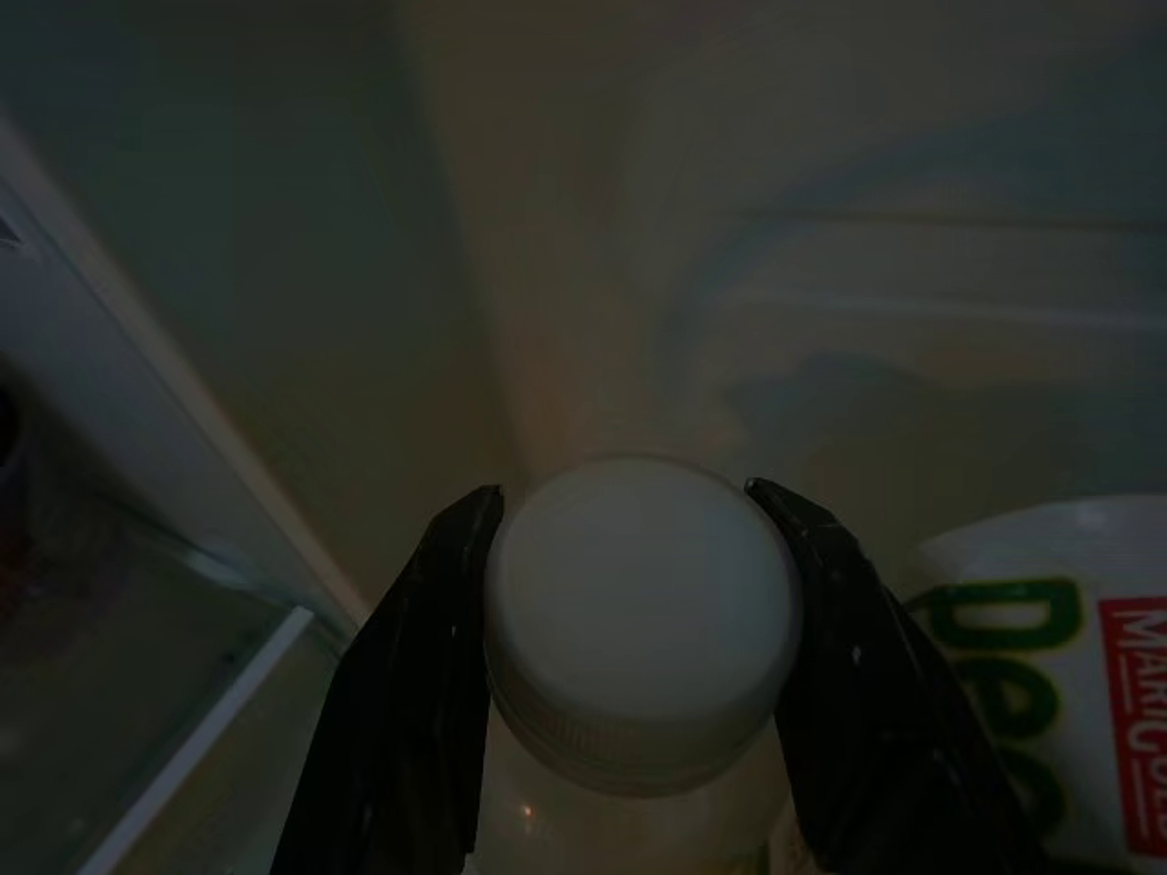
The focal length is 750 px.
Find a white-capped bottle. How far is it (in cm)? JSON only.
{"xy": [639, 611], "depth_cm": 7.8}
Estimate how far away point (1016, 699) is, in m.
0.075
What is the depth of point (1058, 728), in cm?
7.7
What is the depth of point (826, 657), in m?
0.075
